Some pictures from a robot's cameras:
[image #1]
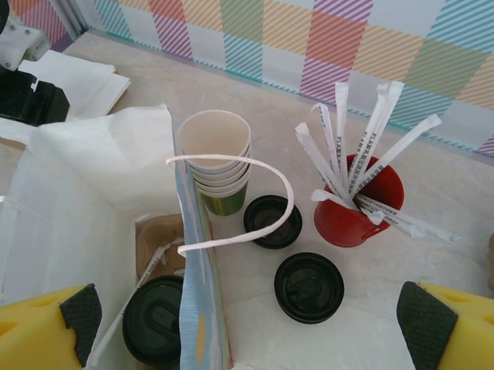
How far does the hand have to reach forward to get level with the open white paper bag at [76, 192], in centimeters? 20.4 cm in the pointing direction.
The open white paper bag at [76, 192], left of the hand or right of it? That's left.
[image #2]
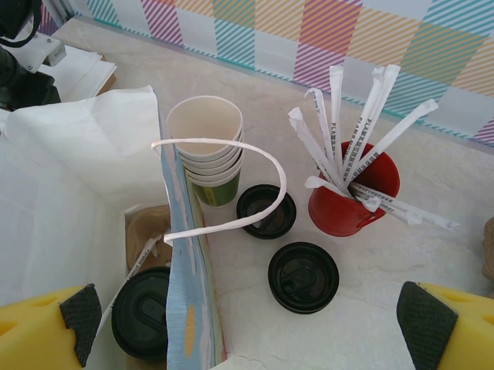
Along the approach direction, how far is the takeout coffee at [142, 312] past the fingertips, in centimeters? 14.5 cm in the pointing direction.
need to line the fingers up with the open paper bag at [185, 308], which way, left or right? Left, I think.
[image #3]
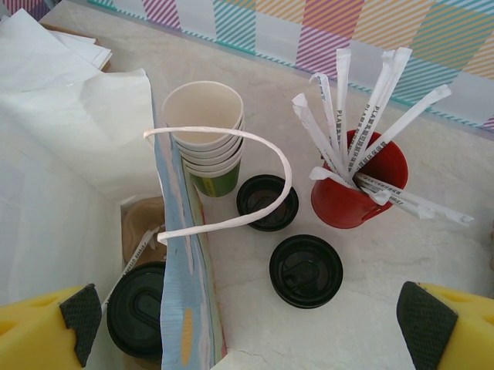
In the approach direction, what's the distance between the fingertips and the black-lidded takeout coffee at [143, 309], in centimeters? Close to 13.7 cm.
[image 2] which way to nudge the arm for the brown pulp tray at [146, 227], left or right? Left!
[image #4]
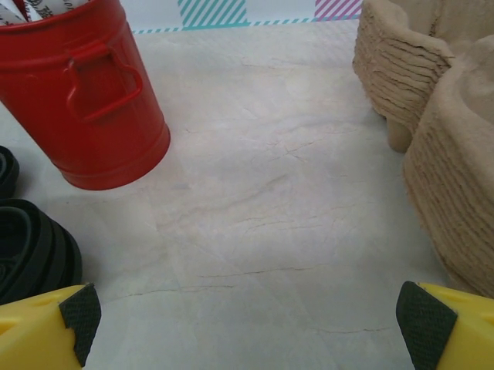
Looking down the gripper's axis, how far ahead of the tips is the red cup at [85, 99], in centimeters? Approx. 10.2 cm.
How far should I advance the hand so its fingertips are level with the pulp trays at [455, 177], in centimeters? It's 3.4 cm.
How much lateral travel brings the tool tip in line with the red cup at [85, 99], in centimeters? Roughly 8.9 cm to the left.
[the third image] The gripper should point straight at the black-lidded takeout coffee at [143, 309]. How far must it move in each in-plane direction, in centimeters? Go 9.8 cm to the left and 16.0 cm down.
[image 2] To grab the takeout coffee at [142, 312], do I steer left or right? Left for the takeout coffee at [142, 312].
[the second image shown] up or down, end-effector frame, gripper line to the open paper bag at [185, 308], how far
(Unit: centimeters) 7.0 cm down in the wrist view.
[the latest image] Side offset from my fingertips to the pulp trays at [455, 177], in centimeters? Something like 7.7 cm to the right.
